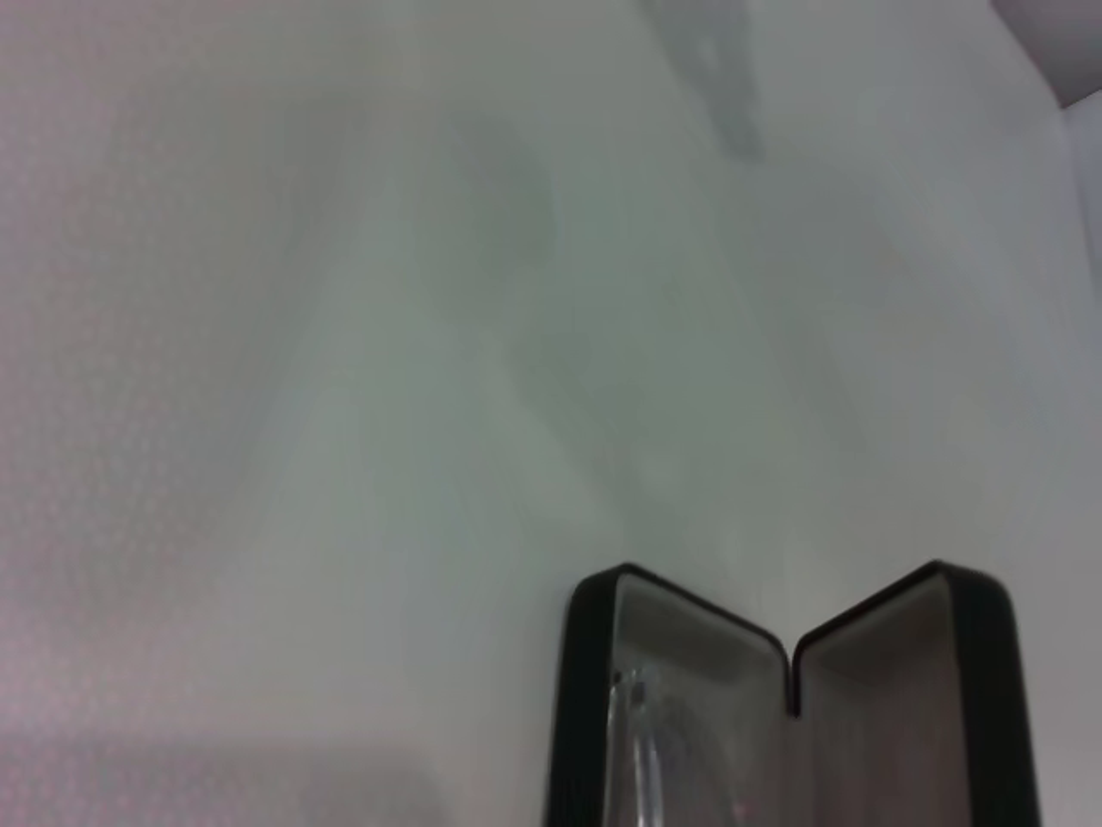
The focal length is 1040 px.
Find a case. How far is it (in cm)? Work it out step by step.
Location: (892, 722)
Opposite edges: (558, 694), (1023, 694)
Size in pixels = 1023 - 558 = 465 px
Real size: about 8.7 cm
Depth = focal length * real size / size in pixels = 1040 * 8.7 / 465 = 19.5 cm
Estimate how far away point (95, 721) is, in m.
0.150
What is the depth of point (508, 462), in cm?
22.6
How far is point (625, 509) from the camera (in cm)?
25.1
